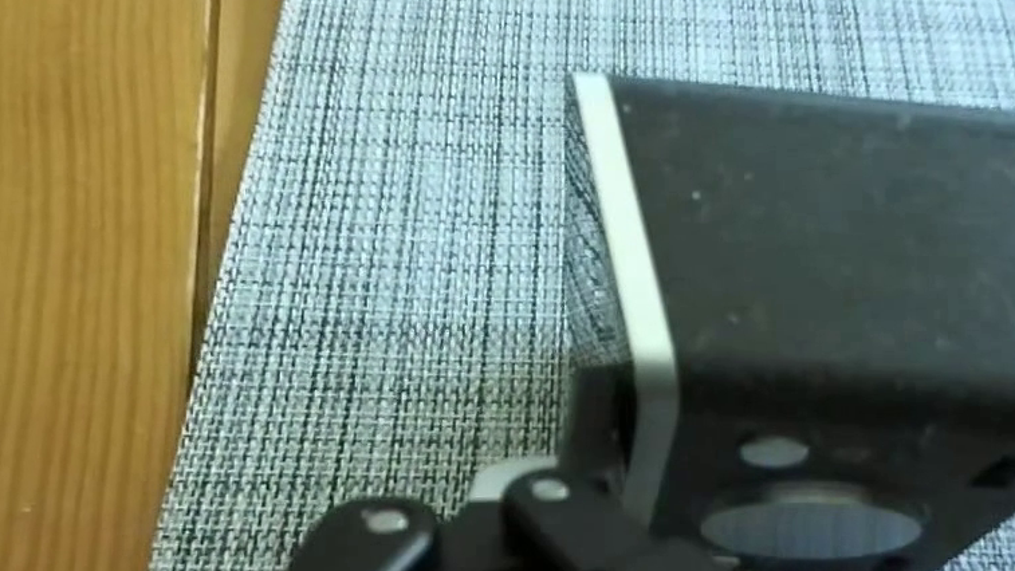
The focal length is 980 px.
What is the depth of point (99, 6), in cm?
27.6
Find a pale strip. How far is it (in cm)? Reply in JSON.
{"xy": [633, 249], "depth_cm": 14.1}
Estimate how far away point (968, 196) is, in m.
0.153
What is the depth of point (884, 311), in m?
0.141
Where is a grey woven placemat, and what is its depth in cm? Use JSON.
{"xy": [420, 141], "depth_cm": 26.6}
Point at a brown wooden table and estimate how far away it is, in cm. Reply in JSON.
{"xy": [58, 274], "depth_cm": 23.5}
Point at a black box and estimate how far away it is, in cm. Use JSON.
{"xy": [862, 274], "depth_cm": 14.4}
